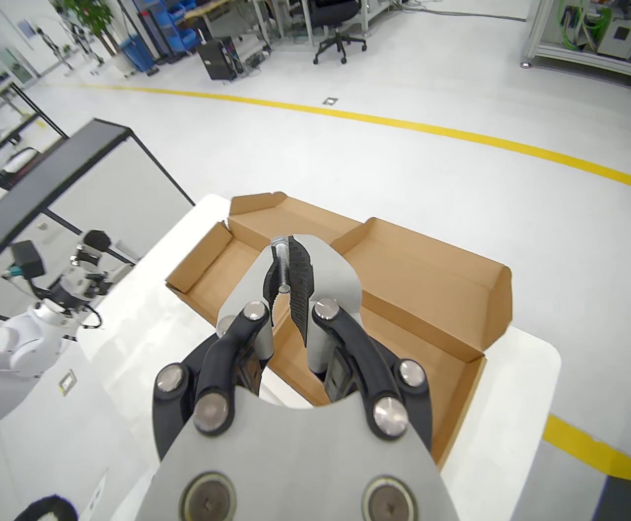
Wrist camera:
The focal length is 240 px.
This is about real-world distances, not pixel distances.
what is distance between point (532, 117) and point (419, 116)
80.1 cm
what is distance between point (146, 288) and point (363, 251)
60.9 cm
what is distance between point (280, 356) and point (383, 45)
351.7 cm
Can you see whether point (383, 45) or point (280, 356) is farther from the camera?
Point (383, 45)
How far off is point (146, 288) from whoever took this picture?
64.9 cm
